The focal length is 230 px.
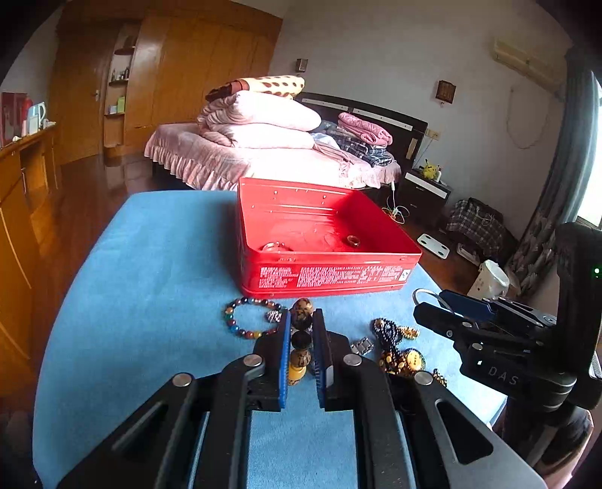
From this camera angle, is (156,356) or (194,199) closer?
(156,356)

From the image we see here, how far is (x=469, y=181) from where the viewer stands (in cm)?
186.8

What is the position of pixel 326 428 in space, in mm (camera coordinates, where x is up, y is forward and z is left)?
(-147, 157, -22)

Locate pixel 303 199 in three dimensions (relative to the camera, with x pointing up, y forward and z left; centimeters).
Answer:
(11.4, 45.4, -0.4)

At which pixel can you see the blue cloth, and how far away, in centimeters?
[151,282], 24.0 centimeters

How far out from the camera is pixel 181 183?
147.2 centimetres

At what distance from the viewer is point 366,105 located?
7.471 feet

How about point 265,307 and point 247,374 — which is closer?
point 247,374

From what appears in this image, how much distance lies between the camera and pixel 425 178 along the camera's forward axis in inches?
74.68

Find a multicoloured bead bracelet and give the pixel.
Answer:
(250, 316)

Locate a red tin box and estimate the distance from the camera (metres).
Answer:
[324, 275], 0.267 metres

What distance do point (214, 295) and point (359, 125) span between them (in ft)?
6.183

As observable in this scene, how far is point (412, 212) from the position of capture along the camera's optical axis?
208.4cm

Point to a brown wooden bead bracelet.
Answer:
(301, 339)

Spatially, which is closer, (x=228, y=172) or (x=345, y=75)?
(x=228, y=172)

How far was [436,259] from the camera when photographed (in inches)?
62.90

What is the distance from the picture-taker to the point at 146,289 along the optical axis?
0.230 metres

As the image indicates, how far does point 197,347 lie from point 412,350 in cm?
23.8

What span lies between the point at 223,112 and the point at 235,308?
1.204m

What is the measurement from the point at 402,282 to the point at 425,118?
254.5 centimetres

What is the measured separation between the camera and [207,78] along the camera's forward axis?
2.425 metres
